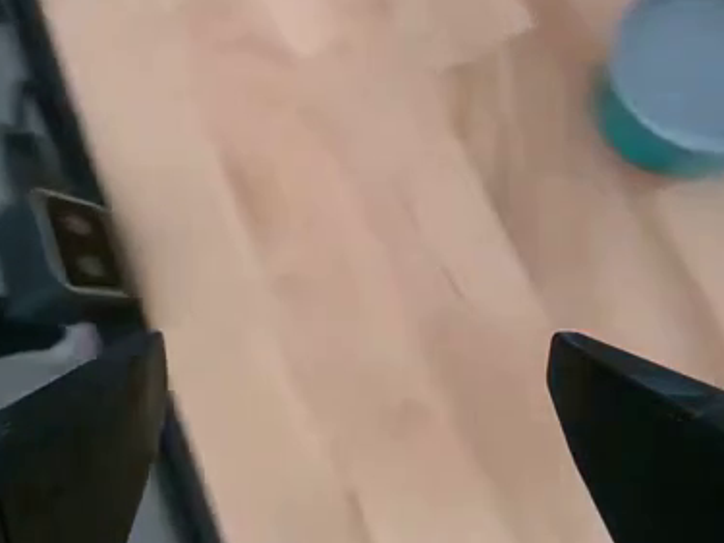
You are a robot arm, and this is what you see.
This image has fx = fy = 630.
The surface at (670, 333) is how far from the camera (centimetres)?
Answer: 22.8 cm
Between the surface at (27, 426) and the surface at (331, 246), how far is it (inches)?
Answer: 7.4 in
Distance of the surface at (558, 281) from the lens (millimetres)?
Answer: 236 mm
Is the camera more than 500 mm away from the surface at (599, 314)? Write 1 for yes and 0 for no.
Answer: 0
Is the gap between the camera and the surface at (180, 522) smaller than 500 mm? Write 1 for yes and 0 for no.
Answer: 1
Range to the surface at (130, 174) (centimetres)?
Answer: 27.2 cm
